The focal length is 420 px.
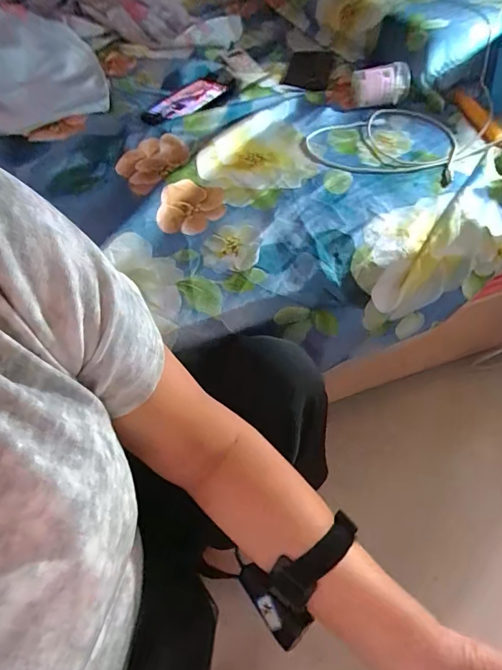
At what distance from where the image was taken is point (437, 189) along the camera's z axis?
1.803ft

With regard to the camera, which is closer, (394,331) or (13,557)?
(13,557)

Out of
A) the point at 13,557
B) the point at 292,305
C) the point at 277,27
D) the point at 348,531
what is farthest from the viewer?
the point at 277,27

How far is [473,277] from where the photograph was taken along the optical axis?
20.22 inches

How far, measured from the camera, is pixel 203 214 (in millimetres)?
539

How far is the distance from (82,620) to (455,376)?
857 millimetres

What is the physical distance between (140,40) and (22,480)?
0.964 meters

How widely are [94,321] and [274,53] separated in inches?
31.08

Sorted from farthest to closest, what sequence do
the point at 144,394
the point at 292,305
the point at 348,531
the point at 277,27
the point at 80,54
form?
the point at 277,27 → the point at 80,54 → the point at 292,305 → the point at 348,531 → the point at 144,394

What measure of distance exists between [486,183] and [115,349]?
0.506 meters

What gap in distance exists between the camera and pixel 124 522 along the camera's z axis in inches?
9.17

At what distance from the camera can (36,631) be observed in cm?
18.9

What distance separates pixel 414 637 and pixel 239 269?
367 millimetres

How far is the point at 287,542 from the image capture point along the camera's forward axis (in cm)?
34.2

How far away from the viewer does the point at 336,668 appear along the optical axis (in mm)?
636

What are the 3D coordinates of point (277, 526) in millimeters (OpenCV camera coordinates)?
(22, 158, 347)

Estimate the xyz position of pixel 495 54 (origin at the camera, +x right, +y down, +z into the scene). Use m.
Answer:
(0.371, -0.424, 0.634)

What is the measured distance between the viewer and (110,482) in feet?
0.751

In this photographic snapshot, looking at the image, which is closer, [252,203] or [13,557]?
[13,557]

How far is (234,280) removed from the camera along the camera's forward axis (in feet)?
1.540

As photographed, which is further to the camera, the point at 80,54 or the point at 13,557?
the point at 80,54

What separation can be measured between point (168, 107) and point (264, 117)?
0.157m

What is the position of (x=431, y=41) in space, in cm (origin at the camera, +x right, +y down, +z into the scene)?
(29.3, -47.6, 68.0)
